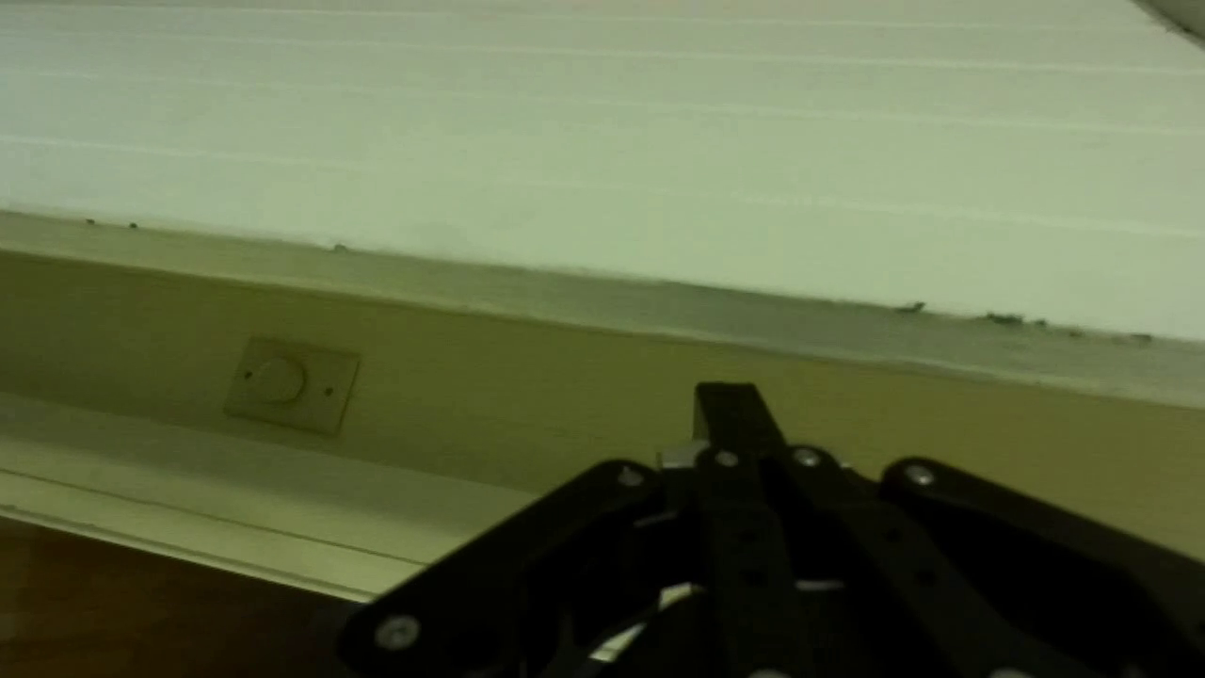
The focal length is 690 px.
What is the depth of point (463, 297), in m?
0.178
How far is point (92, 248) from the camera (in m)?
0.203
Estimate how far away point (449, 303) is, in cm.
18.0
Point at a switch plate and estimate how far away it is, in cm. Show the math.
Pixel: (312, 412)
Endpoints: (283, 424), (299, 344)
Size in pixels = sqrt((299 - 283)^2 + (424 - 344)^2) = 82 px
Real size: about 7.0 cm
Distance = focal length * real size / size in pixels = 690 * 7.0 / 82 = 58.9 cm
